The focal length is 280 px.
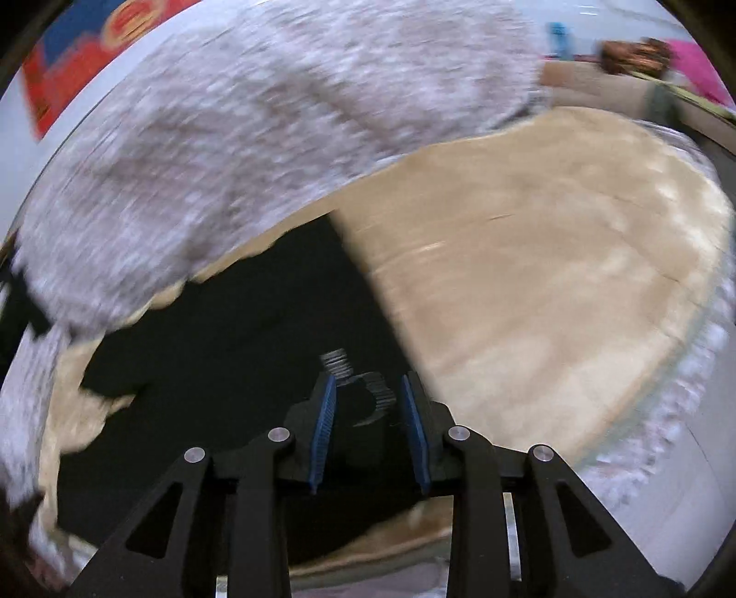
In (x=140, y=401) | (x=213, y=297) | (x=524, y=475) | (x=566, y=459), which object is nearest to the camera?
(x=524, y=475)

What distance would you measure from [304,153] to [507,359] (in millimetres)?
466

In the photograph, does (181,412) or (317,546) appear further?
(181,412)

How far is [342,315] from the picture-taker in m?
0.21

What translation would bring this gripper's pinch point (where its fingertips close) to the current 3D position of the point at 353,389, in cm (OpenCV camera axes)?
(-0.9, 1.2, 3.7)

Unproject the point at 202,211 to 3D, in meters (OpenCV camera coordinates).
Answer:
(-0.290, -0.172, 0.418)

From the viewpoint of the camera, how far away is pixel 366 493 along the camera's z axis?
12.6 centimetres

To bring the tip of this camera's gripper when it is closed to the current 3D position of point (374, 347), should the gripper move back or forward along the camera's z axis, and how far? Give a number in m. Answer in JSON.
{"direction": "forward", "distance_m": 0.056}

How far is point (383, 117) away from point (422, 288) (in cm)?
39.6

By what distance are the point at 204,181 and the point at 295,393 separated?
41.4 cm

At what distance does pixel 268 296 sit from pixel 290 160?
30.7 cm

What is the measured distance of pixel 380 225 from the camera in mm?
301

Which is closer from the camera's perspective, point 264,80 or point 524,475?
point 524,475

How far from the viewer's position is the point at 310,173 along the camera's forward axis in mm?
472

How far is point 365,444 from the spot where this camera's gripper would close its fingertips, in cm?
4.0

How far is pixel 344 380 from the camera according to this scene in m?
0.17

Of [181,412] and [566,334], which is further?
[181,412]

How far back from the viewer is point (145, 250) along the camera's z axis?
0.42 meters

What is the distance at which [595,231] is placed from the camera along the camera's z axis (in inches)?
7.25

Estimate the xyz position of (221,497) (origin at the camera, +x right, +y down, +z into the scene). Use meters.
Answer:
(-0.044, 0.057, 0.063)

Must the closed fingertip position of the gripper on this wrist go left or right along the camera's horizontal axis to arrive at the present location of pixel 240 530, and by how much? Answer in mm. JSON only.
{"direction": "left", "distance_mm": 28}

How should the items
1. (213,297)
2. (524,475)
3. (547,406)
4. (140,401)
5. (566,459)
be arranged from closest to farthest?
(524,475) < (566,459) < (547,406) < (140,401) < (213,297)

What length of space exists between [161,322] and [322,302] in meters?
0.28

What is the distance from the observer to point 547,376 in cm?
13.2

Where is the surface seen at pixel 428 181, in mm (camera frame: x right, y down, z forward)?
(81, -167, 340)

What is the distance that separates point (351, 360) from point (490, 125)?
62.9 cm

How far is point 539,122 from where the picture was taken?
0.39m
